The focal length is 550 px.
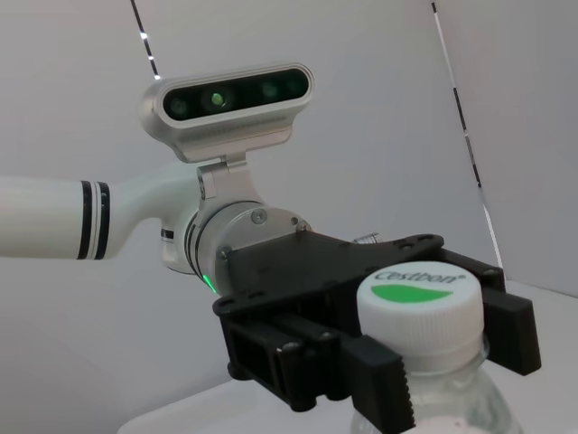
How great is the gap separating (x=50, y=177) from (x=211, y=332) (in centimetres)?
28.9

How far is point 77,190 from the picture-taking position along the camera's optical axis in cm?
36.9

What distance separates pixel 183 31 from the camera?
714mm

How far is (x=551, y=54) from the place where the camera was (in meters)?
0.611

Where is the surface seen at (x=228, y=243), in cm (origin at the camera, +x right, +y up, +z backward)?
(-3.5, -1.3, -28.4)

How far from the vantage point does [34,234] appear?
0.355 metres

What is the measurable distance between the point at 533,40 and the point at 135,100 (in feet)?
1.595

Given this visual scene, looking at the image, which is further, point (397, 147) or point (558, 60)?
point (397, 147)

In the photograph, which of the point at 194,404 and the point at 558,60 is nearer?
the point at 558,60

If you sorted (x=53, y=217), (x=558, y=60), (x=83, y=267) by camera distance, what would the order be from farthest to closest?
1. (x=83, y=267)
2. (x=558, y=60)
3. (x=53, y=217)

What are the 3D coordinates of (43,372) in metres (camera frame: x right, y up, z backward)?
(-0.319, -0.195, -0.701)

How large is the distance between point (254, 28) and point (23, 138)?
32.4 cm

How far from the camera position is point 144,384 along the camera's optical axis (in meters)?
0.732

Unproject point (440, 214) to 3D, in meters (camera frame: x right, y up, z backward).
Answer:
(0.217, 0.005, -0.821)

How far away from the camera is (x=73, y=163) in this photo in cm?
69.8

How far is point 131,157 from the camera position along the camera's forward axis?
71.4 centimetres

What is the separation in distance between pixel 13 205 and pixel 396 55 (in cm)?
58.5

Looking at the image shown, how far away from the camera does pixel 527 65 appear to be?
65.1 cm

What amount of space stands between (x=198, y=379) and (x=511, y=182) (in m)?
0.505

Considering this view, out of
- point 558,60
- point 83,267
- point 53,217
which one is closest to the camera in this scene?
point 53,217

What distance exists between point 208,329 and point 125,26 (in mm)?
409

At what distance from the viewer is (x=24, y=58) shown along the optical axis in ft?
2.216

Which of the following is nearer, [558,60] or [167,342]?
[558,60]
